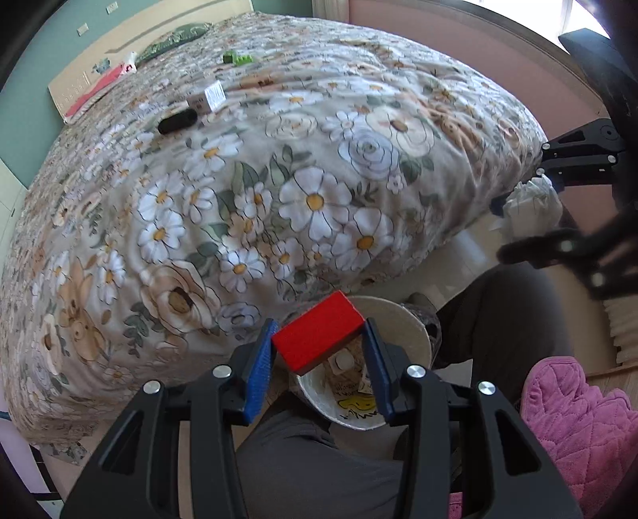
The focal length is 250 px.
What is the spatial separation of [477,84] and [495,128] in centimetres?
19.3

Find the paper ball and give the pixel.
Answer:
(532, 201)

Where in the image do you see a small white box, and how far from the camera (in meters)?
(209,98), 0.307 meters

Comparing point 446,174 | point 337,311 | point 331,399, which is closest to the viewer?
point 337,311

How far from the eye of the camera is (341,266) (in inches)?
11.28

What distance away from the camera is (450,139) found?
27.7 cm

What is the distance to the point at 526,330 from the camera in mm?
255

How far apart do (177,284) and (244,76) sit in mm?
455

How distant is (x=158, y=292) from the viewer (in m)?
0.21

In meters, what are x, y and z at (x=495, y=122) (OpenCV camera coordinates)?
(0.315, -0.260, 0.304)

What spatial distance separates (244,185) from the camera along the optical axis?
23.8 centimetres

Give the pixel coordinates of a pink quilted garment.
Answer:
(573, 408)

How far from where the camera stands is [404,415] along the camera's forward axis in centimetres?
6.4

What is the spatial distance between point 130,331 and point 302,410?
0.33m

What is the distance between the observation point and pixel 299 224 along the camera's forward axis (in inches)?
9.50

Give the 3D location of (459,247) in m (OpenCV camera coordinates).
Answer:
(0.493, -0.064, 0.781)

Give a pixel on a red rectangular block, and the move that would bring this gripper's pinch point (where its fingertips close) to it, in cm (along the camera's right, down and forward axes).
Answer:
(316, 335), offset (-0.2, -0.4, -2.5)

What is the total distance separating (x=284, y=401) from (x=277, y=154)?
1.483ft

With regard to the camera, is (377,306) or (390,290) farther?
(390,290)

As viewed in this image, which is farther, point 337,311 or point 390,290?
point 390,290

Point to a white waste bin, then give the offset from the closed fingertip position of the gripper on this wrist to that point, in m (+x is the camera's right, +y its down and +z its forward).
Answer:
(414, 340), offset (0.182, 0.113, 0.314)

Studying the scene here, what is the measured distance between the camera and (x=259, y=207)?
237 mm
